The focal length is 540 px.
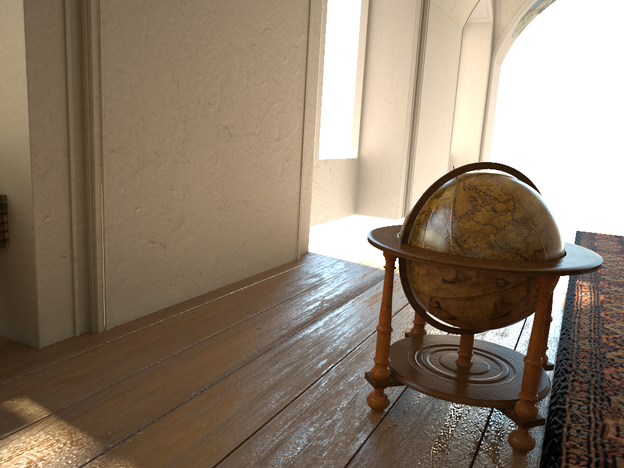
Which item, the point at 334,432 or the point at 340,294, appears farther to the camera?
the point at 340,294

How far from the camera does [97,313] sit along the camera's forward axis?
401 centimetres

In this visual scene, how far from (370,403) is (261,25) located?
3.93m

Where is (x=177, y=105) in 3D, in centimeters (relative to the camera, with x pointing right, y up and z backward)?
(-111, 115, -444)

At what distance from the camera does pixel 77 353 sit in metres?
3.64

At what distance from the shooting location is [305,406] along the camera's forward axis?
3117 mm

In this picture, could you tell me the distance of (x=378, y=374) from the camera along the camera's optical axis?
3036 millimetres

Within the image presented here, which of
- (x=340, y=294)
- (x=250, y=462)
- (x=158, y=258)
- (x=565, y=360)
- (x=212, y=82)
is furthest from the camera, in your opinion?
(x=340, y=294)

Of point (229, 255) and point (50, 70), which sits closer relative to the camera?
point (50, 70)

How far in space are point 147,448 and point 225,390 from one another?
702 millimetres

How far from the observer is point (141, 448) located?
8.58 feet

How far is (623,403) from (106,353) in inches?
131

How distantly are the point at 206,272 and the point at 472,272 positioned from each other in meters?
3.02

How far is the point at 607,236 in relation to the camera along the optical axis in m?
9.85

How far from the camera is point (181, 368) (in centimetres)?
350

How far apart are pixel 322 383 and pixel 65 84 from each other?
2590 mm

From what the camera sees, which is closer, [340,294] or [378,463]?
[378,463]

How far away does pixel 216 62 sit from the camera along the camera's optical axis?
482 centimetres

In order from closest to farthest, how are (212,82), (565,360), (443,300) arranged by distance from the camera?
1. (443,300)
2. (565,360)
3. (212,82)

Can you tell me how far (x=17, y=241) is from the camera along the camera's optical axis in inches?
143

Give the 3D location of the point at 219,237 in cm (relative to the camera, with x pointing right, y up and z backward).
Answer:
(-90, 7, -523)

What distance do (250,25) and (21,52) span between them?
2.40m

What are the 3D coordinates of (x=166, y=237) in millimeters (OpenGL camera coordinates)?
(-1226, 58, -4557)
